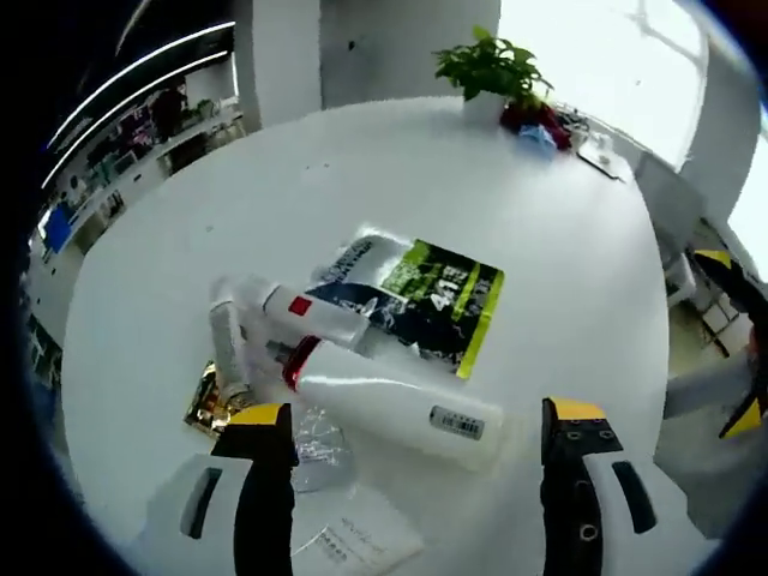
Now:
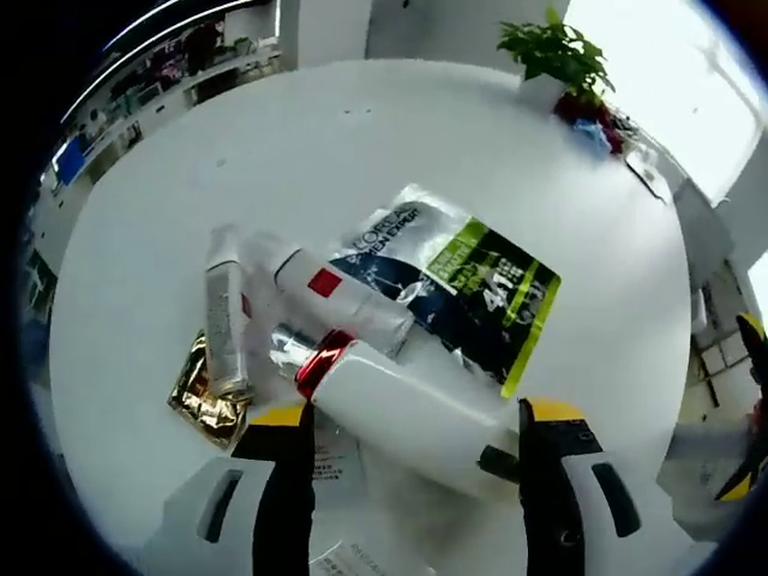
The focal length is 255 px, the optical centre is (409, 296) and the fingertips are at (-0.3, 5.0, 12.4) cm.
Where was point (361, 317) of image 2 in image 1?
[331, 327]
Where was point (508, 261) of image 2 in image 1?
[452, 267]
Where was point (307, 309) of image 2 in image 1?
[289, 327]
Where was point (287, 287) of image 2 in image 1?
[273, 314]
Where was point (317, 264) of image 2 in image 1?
[294, 294]
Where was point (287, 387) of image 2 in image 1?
[280, 388]
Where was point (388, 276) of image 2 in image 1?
[351, 297]
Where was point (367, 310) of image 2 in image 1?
[335, 321]
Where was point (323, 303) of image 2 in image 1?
[300, 320]
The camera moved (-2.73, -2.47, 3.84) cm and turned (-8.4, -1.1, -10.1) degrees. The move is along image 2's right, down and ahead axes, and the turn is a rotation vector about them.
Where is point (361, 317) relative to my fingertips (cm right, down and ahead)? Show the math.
Match in image 1: (331, 327)
Lens distortion: small
With the camera's turn undone = (331, 327) rotated by (8.4, 1.1, 10.1) degrees = (336, 276)
Parallax in y = 276 − 317 = -41 px
Pixels from centre = 276 − 296 = -20 px
Depth = (focal length × move down − pixels from centre × move ahead) ÷ parallax = (255 × (-2.47) − (-20) × 3.84) ÷ (-41) = (-629.85 − (-76.8)) ÷ (-41) = -553.05 ÷ (-41) = 13.5 cm
Right of the camera = (x − centre x) × depth ÷ focal length = (361 − 409) × 13.5 ÷ 255 = -2.5 cm
Down from the camera = (y − centre y) × depth ÷ focal length = (317 − 296) × 13.5 ÷ 255 = 1.1 cm
Offset = (right, down, depth) − fingertips = (-2.5, 1.1, 13.5) − (-0.3, 5.0, 12.4) = (-2.2, -3.9, 1.1) cm
If I closed now, would that point be between the fingertips? no
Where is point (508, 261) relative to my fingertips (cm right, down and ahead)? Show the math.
Match in image 1: (452, 267)
Lens distortion: too large to triangulate
Estimated depth ≈ 19.4 cm
Right of the camera ≈ 8.0 cm
Down from the camera ≈ -2.9 cm
Offset = (right, down, depth) − fingertips = (8.0, -2.9, 19.4) − (-0.3, 5.0, 12.4) = (8.3, -7.9, 7.0) cm
If I closed now, would that point be between the fingertips? no
